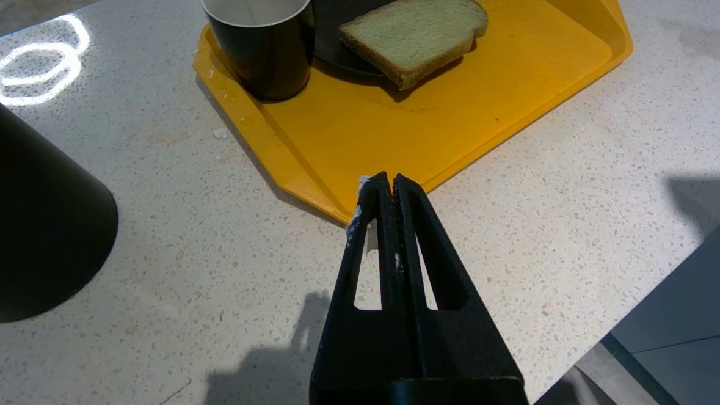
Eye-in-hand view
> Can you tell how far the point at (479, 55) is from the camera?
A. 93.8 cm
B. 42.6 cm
B
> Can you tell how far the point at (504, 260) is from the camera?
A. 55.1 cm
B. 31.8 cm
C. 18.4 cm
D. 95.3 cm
B
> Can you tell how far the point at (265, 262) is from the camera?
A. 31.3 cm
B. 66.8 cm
A
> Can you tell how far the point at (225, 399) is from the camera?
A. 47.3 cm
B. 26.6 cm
B
